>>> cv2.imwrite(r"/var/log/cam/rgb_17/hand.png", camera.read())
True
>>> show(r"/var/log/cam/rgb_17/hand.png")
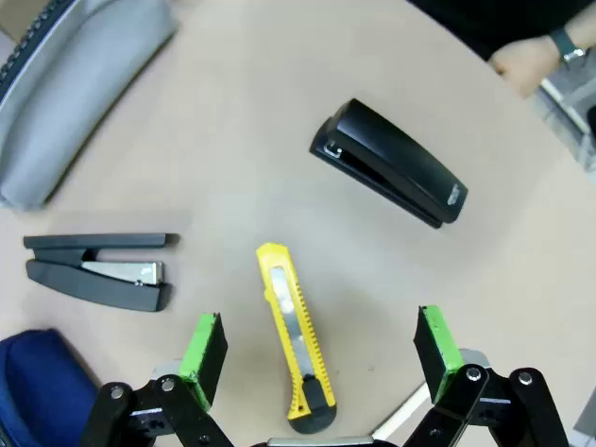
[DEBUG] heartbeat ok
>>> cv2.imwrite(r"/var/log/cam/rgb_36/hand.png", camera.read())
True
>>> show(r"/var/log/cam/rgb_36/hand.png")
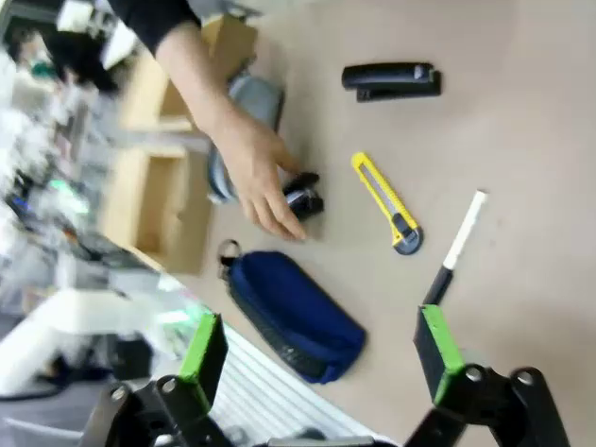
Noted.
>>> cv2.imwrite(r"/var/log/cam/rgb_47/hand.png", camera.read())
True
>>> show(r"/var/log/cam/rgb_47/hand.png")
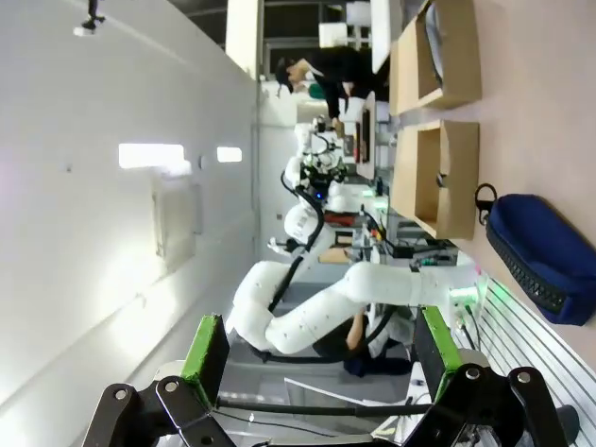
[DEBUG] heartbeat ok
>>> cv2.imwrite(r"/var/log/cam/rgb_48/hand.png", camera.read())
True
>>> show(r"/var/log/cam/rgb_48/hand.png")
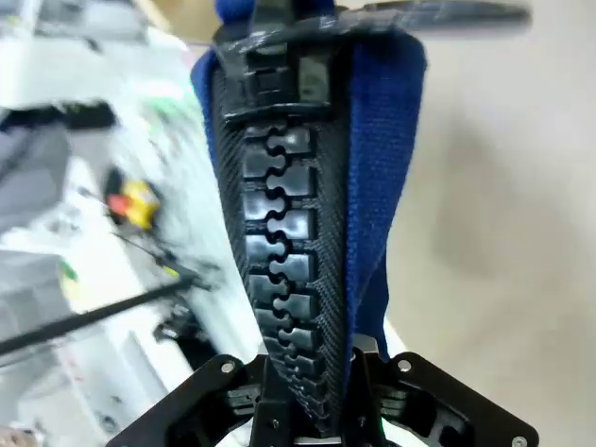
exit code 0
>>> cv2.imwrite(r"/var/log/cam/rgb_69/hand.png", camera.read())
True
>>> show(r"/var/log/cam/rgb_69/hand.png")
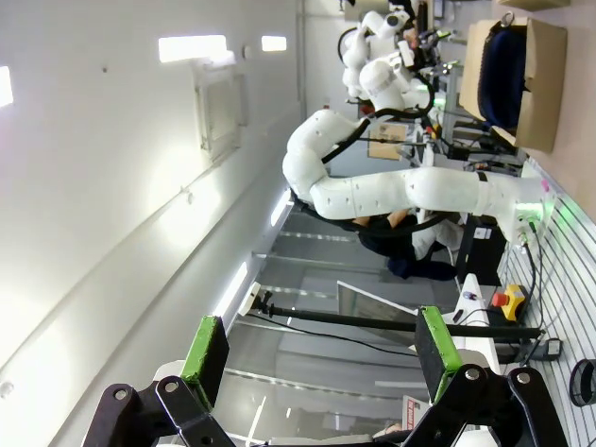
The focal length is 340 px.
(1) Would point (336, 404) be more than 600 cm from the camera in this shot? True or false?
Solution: False
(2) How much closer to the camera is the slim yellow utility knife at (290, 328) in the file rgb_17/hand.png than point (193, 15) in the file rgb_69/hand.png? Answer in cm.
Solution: 214.2 cm
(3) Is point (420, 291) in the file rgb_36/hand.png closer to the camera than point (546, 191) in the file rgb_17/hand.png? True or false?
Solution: False
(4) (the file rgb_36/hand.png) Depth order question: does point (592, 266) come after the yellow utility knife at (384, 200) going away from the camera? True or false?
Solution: False
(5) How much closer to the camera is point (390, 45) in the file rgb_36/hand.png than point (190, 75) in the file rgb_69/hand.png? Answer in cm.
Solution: 208.9 cm
